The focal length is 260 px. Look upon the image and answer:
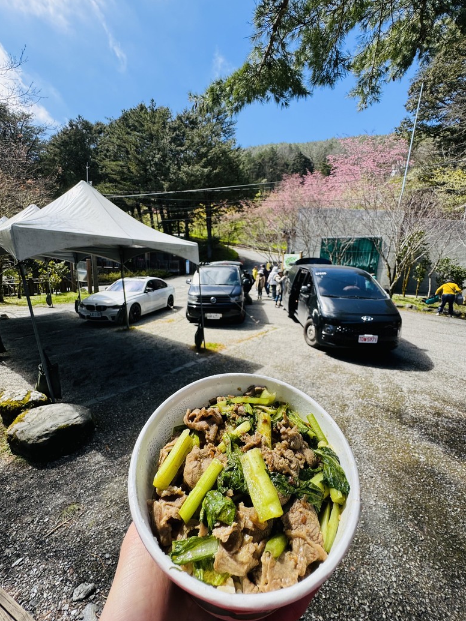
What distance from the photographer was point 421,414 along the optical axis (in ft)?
11.7

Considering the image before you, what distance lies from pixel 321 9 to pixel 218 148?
2375 cm

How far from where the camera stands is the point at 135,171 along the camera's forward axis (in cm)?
2347

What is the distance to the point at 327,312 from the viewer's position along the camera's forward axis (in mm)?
5297

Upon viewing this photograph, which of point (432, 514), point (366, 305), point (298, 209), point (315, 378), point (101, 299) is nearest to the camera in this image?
point (432, 514)

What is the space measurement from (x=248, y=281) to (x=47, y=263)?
9.58 m

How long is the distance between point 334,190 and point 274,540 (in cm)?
2123

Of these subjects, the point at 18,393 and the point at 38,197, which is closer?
the point at 18,393

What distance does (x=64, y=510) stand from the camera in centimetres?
210

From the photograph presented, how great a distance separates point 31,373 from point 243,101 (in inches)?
218

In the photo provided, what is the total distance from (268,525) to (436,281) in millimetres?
17313

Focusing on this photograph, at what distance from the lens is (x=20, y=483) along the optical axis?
7.78 feet

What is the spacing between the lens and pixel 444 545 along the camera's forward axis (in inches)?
75.3

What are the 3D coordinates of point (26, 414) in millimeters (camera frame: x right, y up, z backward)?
(-2303, -1159, -2882)

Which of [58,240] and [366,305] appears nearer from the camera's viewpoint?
[58,240]

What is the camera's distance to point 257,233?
75.4ft

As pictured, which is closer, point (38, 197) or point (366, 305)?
point (366, 305)

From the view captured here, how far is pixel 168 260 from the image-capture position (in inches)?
997

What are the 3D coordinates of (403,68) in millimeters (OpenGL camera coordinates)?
(2050, 2923, -3122)

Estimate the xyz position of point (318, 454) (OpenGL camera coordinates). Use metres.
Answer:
(0.35, -0.58, -1.05)

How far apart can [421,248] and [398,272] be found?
2366 mm

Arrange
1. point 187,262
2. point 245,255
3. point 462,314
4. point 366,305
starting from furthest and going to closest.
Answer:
point 245,255 > point 187,262 > point 462,314 > point 366,305

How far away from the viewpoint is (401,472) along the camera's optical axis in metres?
2.58
